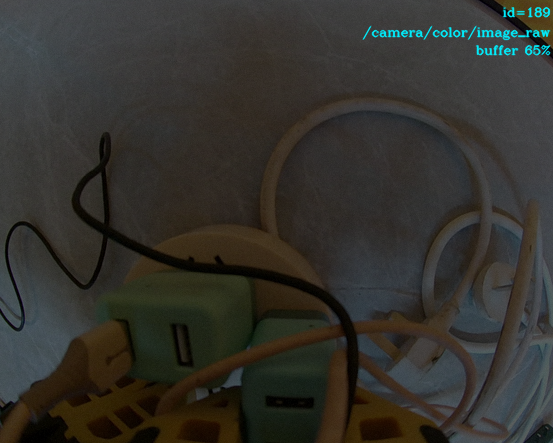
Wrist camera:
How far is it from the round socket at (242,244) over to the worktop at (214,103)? 3.2 in.
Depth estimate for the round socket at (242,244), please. 4.5 in.
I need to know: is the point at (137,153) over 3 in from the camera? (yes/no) Yes.
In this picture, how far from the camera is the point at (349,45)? 5.8 in.
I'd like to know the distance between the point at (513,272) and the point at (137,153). 8.5 in.
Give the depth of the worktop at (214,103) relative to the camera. 5.8 in.
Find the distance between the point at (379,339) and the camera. 5.6 in.
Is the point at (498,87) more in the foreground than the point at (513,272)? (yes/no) No.
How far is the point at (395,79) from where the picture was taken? 5.9 in.
